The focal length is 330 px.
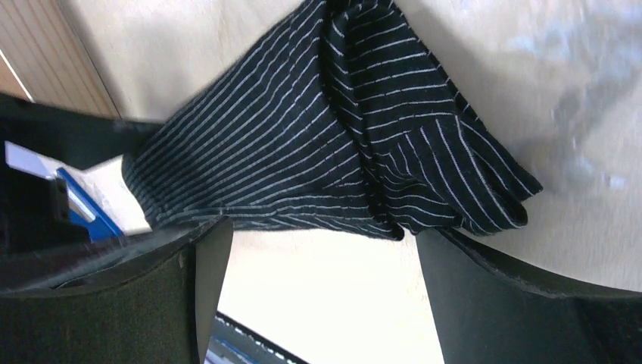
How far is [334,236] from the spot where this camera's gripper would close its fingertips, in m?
0.05

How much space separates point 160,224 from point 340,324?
159 mm

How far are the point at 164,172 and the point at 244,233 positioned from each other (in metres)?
0.08

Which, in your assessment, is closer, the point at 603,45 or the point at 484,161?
the point at 603,45

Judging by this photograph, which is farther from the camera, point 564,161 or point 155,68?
point 155,68

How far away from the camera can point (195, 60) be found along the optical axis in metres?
0.18

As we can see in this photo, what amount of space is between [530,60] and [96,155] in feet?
0.84

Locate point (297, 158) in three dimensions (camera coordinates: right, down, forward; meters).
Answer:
(-0.014, -0.014, 0.156)

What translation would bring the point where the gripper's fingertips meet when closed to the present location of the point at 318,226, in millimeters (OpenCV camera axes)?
(-3, 5, 26)

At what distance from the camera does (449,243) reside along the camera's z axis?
0.358 feet

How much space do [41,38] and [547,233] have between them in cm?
33.3

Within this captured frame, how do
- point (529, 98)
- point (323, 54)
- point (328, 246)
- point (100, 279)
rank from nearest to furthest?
1. point (100, 279)
2. point (529, 98)
3. point (323, 54)
4. point (328, 246)

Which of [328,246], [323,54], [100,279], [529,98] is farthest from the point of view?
[328,246]

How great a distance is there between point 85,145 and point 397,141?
0.682ft

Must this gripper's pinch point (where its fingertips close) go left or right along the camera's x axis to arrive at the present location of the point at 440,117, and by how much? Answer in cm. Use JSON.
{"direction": "right", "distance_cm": 4.1}

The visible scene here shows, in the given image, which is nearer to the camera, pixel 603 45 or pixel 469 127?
pixel 603 45

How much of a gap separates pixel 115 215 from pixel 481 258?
519mm

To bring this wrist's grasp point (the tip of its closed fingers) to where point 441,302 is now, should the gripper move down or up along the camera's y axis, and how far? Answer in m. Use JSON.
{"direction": "down", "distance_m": 0.026}

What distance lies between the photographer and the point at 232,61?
0.17 meters

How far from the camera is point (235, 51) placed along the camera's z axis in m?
0.16

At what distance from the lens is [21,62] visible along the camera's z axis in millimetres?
227

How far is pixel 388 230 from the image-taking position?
148 millimetres

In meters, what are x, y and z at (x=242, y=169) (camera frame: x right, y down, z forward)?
(-0.048, -0.010, 0.185)

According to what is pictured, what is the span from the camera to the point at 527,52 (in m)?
0.10

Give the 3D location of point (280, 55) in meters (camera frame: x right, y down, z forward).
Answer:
(-0.020, -0.055, 0.137)

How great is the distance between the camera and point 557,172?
0.11m

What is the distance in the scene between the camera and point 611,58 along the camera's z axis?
0.09m
